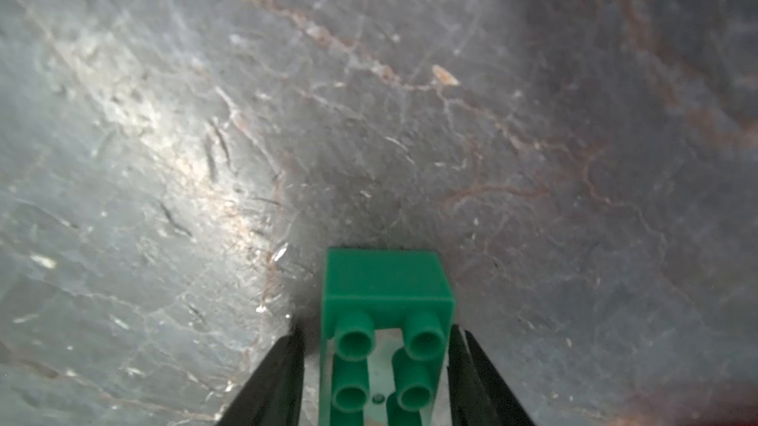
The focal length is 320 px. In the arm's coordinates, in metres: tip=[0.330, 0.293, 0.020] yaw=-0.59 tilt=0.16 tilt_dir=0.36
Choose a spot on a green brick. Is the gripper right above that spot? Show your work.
Green brick: at (383, 350)
Going straight down, the gripper lands at: (371, 363)
Gap right in the picture ≈ 0.002 m
Gap up in the picture ≈ 0.016 m
Picture right, in the arm's axes = (cos(yaw), sin(yaw)) = (cos(-0.59), sin(-0.59)) = (0.831, -0.556)
Picture up, in the arm's axes = (-sin(yaw), cos(yaw)) = (0.556, 0.831)
Move = gap right × picture right + gap up × picture up = 0.002 × (0.831, -0.556) + 0.016 × (0.556, 0.831) = (0.011, 0.012) m
Target = tip + move = (0.330, 0.293) + (0.011, 0.012) = (0.341, 0.305) m
Distance to move = √(0.011² + 0.012²) = 0.016 m
Lined up (within 0.02 m)? 0.016 < 0.02, so yes
